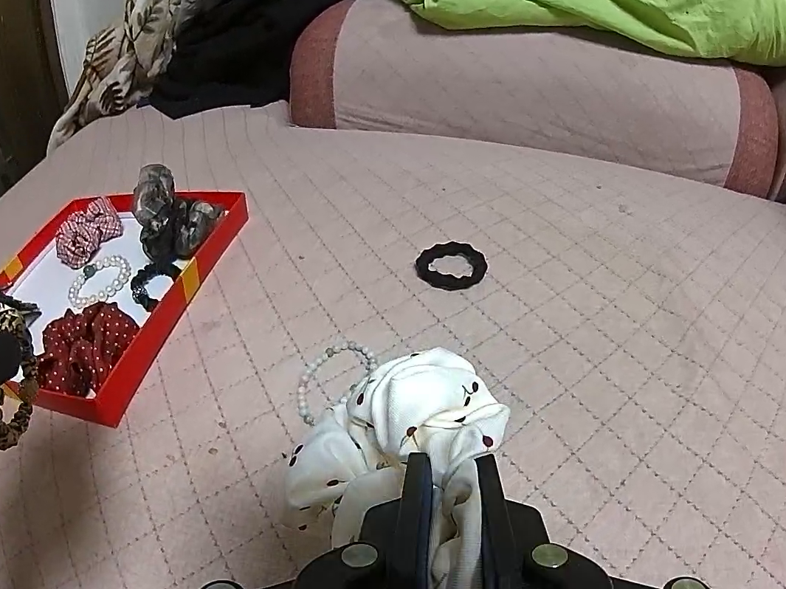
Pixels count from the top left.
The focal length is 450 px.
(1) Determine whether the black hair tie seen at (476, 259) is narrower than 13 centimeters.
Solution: Yep
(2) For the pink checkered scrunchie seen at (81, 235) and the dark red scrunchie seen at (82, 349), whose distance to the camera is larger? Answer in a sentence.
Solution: Out of the pink checkered scrunchie seen at (81, 235) and the dark red scrunchie seen at (82, 349), the one further from the camera is the pink checkered scrunchie.
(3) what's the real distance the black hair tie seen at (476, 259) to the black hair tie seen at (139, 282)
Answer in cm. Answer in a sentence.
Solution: As the crow flies, the black hair tie seen at (476, 259) to the black hair tie seen at (139, 282) is 29.7 centimeters.
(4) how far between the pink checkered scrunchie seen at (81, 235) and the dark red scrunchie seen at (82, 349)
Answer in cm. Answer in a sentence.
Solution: A string stretched from the pink checkered scrunchie seen at (81, 235) to the dark red scrunchie seen at (82, 349) would measure 19.9 centimeters.
